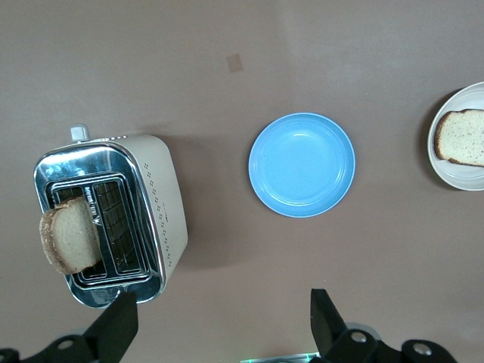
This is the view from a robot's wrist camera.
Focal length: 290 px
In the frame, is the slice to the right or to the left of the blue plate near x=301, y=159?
left

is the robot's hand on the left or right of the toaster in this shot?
right

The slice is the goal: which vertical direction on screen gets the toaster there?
down

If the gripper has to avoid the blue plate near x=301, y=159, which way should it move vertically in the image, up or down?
down

